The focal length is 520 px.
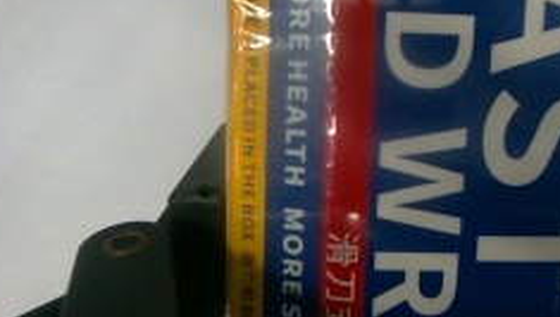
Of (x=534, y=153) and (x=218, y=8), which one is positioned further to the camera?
(x=218, y=8)

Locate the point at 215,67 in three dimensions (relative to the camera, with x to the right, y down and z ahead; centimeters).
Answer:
(-2.6, -3.7, 21.5)

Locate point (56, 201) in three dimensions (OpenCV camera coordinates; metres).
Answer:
(-0.088, 0.017, 0.221)

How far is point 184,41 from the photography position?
0.711 ft

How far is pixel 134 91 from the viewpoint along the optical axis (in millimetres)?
219

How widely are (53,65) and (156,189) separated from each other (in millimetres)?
66

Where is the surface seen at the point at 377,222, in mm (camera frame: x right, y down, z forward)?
(10, 7, 54)

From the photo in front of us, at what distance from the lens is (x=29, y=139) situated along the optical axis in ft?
0.732

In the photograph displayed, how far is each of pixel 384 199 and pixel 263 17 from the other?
2.2 centimetres

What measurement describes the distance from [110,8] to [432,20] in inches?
7.72

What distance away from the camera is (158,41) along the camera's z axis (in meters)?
0.218

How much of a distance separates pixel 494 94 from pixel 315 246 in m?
0.025

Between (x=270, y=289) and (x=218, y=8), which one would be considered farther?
(x=218, y=8)

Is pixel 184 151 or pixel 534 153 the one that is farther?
pixel 184 151

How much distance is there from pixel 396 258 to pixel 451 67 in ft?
0.069

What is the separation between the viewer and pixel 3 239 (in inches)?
8.79

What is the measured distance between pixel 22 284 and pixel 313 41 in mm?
208

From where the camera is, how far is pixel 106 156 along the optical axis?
219 mm

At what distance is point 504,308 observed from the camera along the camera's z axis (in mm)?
54

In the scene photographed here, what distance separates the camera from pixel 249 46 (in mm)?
53

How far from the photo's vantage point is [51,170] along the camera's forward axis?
222 mm
